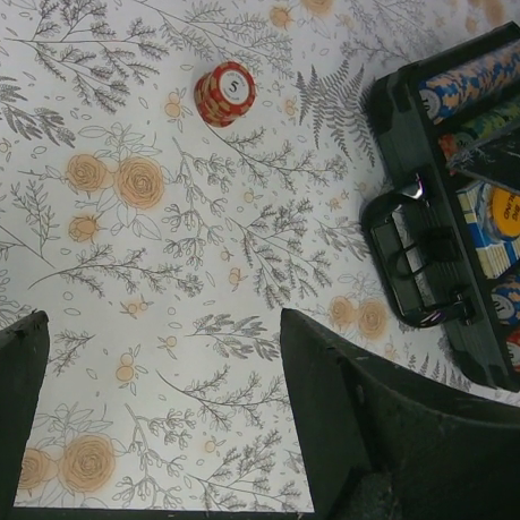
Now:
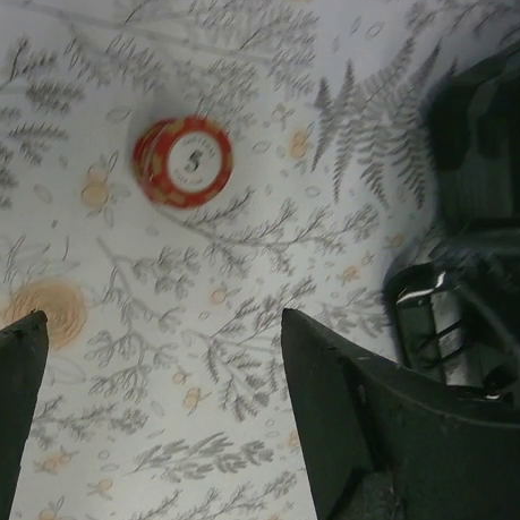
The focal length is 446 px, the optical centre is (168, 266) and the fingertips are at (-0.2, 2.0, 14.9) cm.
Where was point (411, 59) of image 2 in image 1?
[348, 71]
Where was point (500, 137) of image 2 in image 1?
[407, 96]
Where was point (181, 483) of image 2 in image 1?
[229, 358]
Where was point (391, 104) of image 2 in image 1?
[341, 95]
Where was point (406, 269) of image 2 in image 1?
[373, 199]
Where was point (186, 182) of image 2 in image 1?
[230, 97]
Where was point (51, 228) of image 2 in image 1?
[146, 124]
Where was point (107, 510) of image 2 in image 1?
[172, 367]
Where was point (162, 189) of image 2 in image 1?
[216, 98]
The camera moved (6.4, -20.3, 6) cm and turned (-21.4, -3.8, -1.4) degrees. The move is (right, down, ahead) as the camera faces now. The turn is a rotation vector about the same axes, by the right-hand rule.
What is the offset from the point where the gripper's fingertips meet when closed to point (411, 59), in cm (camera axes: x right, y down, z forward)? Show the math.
Same point in image 1: (348, 71)
Lens distortion: small
With the camera's turn undone = (348, 71) rotated by (21.4, 3.8, 1.4) degrees = (454, -187)
Disparity in y = -187 − 59 = -246 px
Pixels from centre = -187 − 266 = -453 px
Depth = (focal length × move down − pixels from centre × move ahead) ÷ disparity = (446 × (-20.3) − (-453) × 6) ÷ (-246) = (-9053.8 − (-2718)) ÷ (-246) = -6335.8 ÷ (-246) = 25.8 cm
Right of the camera ≈ 14.3 cm
Down from the camera ≈ -12.1 cm
From the fingertips = (right, down, depth) − fingertips = (14.3, -12.1, 25.8) − (-0.2, 2.0, 14.9) = (14.5, -14.1, 10.9) cm
Between the fingers? no
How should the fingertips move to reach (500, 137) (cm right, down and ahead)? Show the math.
Same point in image 1: (407, 96)
Lens distortion: small
With the camera's turn undone = (407, 96) rotated by (21.4, 3.8, 1.4) degrees = (526, -146)
Disparity in y = -146 − 137 = -283 px
Pixels from centre = -146 − 266 = -412 px
Depth = (focal length × move down − pixels from centre × move ahead) ÷ disparity = (446 × (-20.3) − (-412) × 6) ÷ (-283) = (-9053.8 − (-2472)) ÷ (-283) = -6581.8 ÷ (-283) = 23.3 cm
Right of the camera ≈ 17.6 cm
Down from the camera ≈ -6.8 cm
From the fingertips = (right, down, depth) − fingertips = (17.6, -6.8, 23.3) − (-0.2, 2.0, 14.9) = (17.8, -8.8, 8.4) cm
Between the fingers? no
